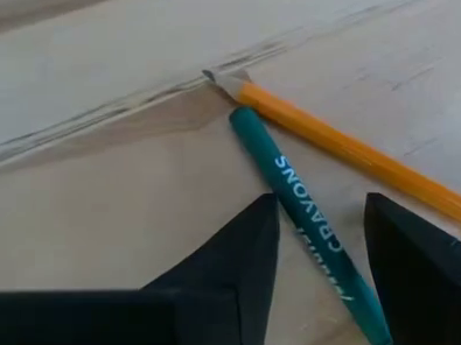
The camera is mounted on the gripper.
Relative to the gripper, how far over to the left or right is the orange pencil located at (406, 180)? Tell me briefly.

Maybe 23 millimetres right.

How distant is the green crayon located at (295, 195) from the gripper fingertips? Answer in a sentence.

It's 14 millimetres.

